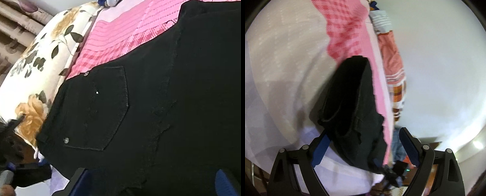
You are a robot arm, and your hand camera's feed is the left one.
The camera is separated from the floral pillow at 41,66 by 73.9cm.
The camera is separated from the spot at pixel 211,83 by 13.8cm.
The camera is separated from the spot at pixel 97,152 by 23.8cm.
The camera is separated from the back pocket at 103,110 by 25.9cm.
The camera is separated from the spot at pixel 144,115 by 19.4cm.
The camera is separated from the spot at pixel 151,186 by 14.6cm.
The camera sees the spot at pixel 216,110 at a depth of 12.8cm.
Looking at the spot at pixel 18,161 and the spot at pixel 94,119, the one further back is the spot at pixel 18,161.
